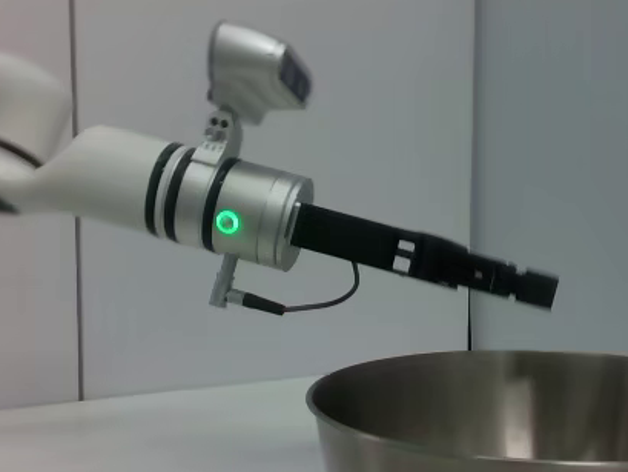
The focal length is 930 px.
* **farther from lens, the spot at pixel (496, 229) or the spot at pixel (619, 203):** the spot at pixel (496, 229)
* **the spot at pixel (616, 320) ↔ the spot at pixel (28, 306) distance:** 20.3 inches
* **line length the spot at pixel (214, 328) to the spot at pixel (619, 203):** 15.5 inches
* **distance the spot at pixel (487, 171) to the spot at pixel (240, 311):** 12.1 inches
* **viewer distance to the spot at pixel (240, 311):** 35.4 inches
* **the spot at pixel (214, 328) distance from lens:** 35.0 inches
